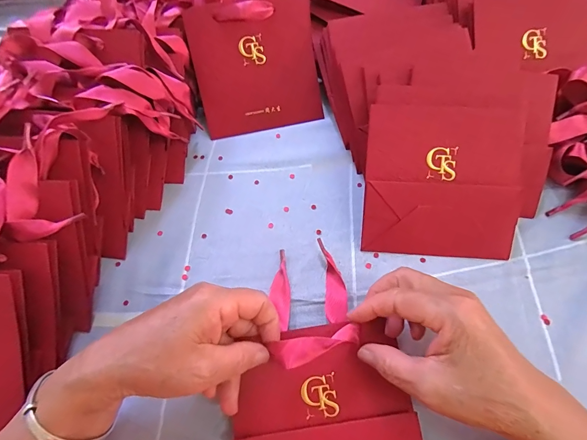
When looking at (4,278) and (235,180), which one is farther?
(235,180)

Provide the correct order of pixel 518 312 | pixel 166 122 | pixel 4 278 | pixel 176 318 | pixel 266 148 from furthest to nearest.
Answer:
pixel 266 148, pixel 166 122, pixel 518 312, pixel 4 278, pixel 176 318

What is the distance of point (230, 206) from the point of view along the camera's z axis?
347mm

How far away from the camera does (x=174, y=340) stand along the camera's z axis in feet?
0.658

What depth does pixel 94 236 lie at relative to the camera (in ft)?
1.024

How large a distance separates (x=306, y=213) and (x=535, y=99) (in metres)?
0.245

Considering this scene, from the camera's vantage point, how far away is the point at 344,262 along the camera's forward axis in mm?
309

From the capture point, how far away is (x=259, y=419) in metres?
0.241

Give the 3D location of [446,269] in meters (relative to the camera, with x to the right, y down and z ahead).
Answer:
(0.146, 0.047, 0.298)

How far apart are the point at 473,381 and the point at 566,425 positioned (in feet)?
0.181

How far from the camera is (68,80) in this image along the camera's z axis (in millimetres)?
313

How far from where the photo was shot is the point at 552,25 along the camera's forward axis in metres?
0.347

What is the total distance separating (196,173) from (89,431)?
0.248 metres

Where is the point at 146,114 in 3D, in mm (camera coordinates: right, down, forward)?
(-143, -104, 318)

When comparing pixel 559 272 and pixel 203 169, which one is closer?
pixel 559 272

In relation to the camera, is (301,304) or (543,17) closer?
(301,304)

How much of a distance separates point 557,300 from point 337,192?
225mm

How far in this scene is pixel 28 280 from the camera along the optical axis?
0.263m

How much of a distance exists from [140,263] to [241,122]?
0.642ft

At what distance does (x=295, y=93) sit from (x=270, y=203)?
0.464ft

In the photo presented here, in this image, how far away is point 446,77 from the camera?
31.1 centimetres

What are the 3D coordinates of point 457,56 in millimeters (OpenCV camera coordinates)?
(170, -170, 326)

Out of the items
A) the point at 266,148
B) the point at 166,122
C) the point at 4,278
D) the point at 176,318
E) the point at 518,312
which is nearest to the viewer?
the point at 176,318
